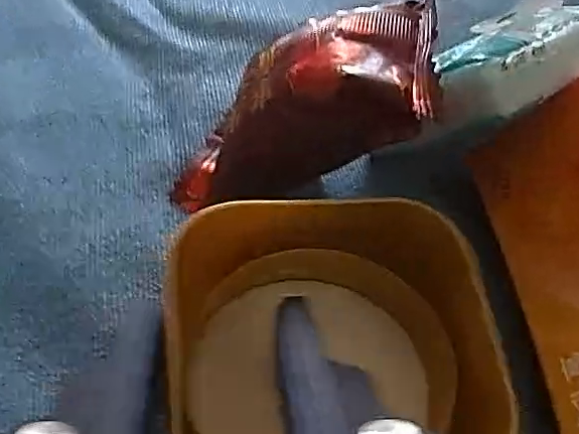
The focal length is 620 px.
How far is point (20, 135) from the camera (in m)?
0.17
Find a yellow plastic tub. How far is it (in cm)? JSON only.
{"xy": [403, 239], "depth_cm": 12.6}
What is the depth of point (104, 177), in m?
0.16
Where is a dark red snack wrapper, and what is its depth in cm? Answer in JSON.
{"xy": [341, 89], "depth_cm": 13.0}
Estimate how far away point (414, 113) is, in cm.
12.3
